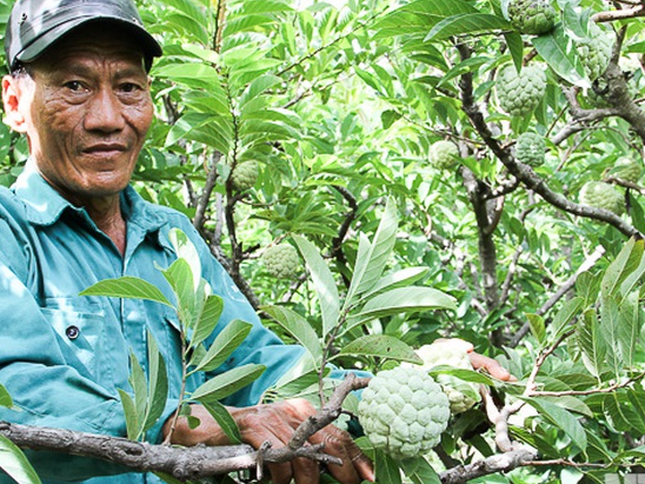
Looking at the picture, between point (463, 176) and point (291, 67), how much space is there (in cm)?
69

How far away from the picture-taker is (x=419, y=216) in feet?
10.5

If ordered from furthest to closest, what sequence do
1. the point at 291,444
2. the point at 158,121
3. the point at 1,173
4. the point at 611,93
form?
the point at 158,121 → the point at 1,173 → the point at 611,93 → the point at 291,444

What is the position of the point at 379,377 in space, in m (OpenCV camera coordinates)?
(0.07, 0.18, 1.09)

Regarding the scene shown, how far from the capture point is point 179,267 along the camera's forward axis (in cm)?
102

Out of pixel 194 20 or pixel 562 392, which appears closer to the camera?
pixel 562 392

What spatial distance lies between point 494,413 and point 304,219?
1.46 m

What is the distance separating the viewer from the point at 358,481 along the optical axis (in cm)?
112

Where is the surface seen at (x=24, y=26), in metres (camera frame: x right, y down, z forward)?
(-0.58, -0.42, 1.65)

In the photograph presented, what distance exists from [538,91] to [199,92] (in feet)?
2.66

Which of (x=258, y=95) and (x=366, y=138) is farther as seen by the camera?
(x=366, y=138)

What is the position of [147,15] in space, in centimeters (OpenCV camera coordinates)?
(-54, -69, 259)

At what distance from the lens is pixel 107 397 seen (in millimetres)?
1102

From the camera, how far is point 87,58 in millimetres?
1671

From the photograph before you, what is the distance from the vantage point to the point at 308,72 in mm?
2953

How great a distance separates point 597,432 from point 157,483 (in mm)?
1548

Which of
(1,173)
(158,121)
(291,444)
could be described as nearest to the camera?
(291,444)

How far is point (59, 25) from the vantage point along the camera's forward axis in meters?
1.60

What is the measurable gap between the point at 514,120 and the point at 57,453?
165 centimetres

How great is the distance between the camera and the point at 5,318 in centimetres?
120

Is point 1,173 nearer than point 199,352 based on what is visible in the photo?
No

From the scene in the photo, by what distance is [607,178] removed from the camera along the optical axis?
2.90m

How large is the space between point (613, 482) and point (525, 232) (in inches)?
61.8
